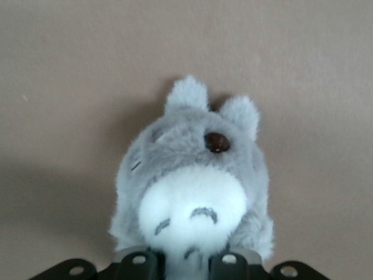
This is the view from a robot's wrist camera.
How much depth separates the point at (108,14) from the point at (331,256)? [millimetres] A rough figure will do.
Around 64 millimetres deeper.
What depth would a depth sensor at the camera report for the point at (346,71)? [millimetres] A rough figure will do.
About 197 millimetres from the camera.
I want to know how far the small grey plush toy near (194,165) is from the camera. [millimetres] A rough figure will do.
The camera is 136 millimetres from the small grey plush toy near (194,165).
How much farther than the point at (53,269) is the point at (285,246) from the camera? [millimetres] A rough figure will do.
The gap is 101 millimetres.
From the viewpoint of this shot, is the point at (43,209) under 100 millimetres away? Reply YES or NO.
NO
Estimate how far the small grey plush toy near (194,165) lies from the point at (346,71) in the physical scene. [millimetres] A rough figure will do.
Close to 120 millimetres.
So how far away from us is the point at (36,223) in this picture? [millimetres] A rough figure will do.
Approximately 186 millimetres.
distance the point at (331,256) and the point at (285,246)
[millimetres] A rough figure will do.
37 millimetres
